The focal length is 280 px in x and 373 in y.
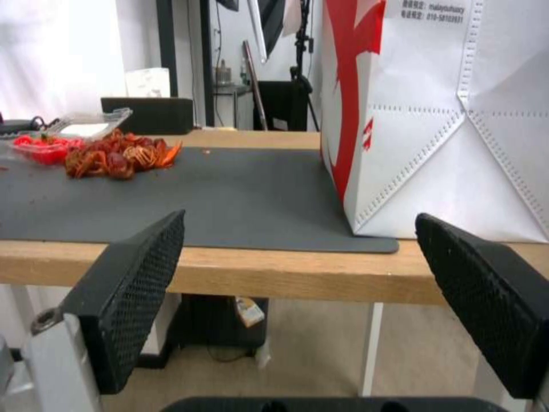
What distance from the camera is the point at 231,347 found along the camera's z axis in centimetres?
121.0

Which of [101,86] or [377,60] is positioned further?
[101,86]

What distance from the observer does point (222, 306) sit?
1366 mm

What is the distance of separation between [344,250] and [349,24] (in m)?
0.169

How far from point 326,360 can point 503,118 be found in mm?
1144

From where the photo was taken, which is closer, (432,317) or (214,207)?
(214,207)

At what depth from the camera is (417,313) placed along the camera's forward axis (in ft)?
4.765

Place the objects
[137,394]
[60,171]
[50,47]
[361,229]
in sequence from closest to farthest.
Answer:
[361,229] → [60,171] → [50,47] → [137,394]

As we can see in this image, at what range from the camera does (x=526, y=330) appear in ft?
0.221

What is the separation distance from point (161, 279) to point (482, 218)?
298mm

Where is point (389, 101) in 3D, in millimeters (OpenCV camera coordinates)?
(100, -70, 243)

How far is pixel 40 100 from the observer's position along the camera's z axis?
0.872m

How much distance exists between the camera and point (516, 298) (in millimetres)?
71

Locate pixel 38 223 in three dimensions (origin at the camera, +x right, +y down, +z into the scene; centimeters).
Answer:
(-27.2, 1.4, 31.2)

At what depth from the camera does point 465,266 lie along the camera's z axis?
3.52 inches

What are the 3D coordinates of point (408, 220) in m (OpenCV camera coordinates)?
(0.130, 0.010, 0.271)

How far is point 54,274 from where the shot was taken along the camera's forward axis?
25.6 cm

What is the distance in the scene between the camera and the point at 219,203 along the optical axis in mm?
354

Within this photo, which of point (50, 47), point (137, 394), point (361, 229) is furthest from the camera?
point (137, 394)

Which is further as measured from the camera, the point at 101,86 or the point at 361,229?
the point at 101,86

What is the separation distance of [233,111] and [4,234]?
1.761m

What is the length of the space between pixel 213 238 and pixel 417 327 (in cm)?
140.4

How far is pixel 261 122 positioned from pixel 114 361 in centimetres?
277.5
